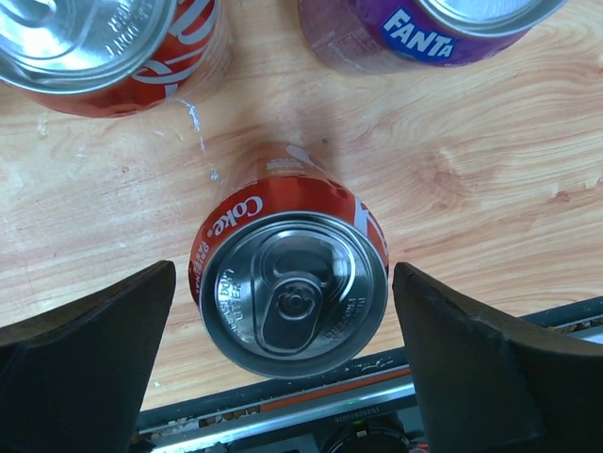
1. Approaching the Coke can near (293, 293) to sweep it over to the purple Fanta can near (443, 24): come at it from the left or right, in camera terms?
left
2. Suppose an object were set at the exact midpoint of the Coke can near (293, 293) and the purple Fanta can near (443, 24). Would it show up right of the Coke can near (293, 293) in the image?
yes
